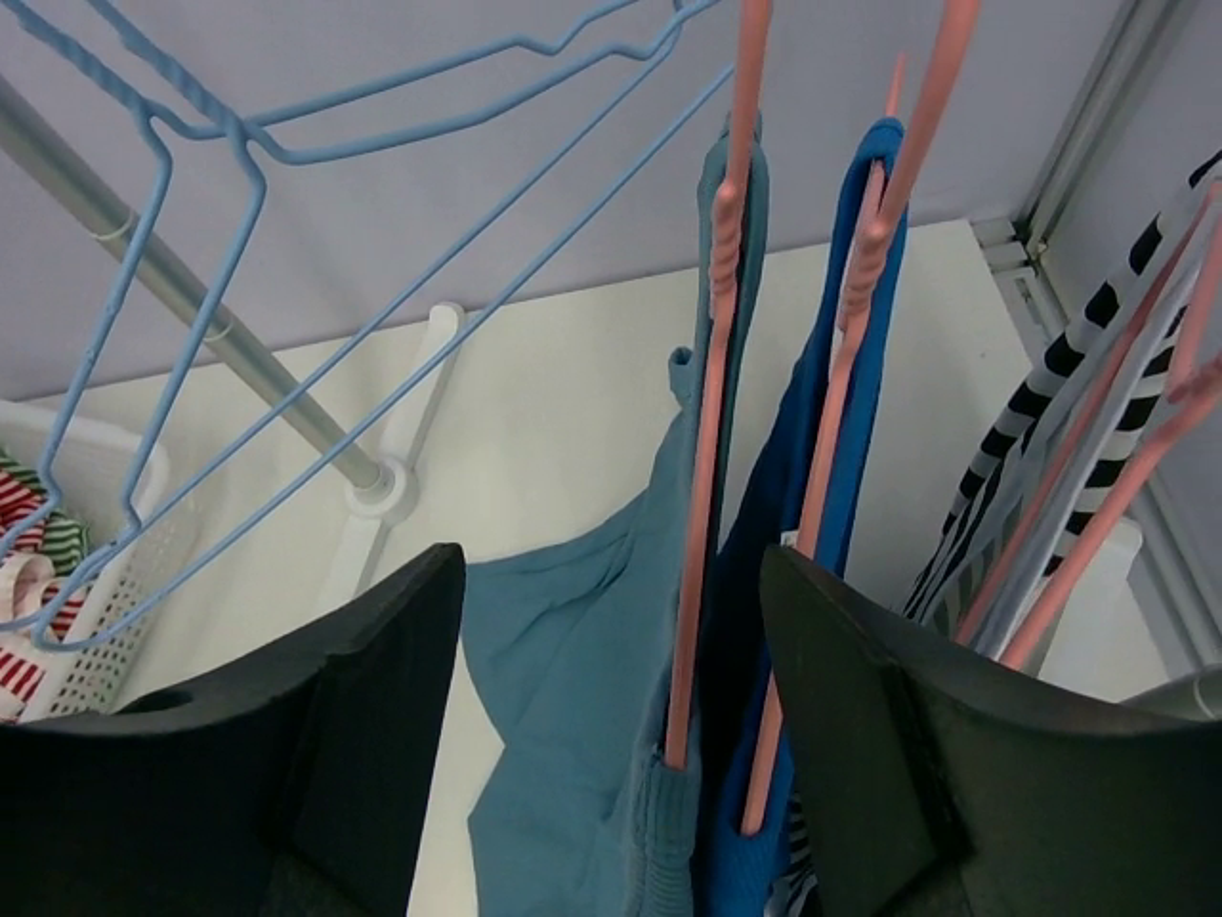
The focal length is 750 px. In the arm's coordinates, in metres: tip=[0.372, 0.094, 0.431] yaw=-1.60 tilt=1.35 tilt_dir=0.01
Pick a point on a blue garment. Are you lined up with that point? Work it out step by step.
Blue garment: at (739, 868)
Going straight down, the gripper lands at: (709, 770)
Offset right in the image ≈ 0.022 m
Offset up in the image ≈ -0.054 m
Image right, in the arm's axes = (cos(yaw), sin(yaw)) = (cos(-1.60), sin(-1.60)) = (-0.029, -1.000)
Image up, in the arm's axes = (-sin(yaw), cos(yaw)) = (1.000, -0.029)
Move = offset right · image right + offset up · image up = 0.022 · (-0.029, -1.000) + (-0.054) · (1.000, -0.029) = (-0.055, -0.020) m
New position = tip + move = (0.372, 0.094) + (-0.055, -0.020) = (0.317, 0.074) m
Length of the move = √((-0.055)² + (-0.020)²) = 0.059 m
Lined up (within 0.02 m)? 0.059 ≥ 0.02, so no
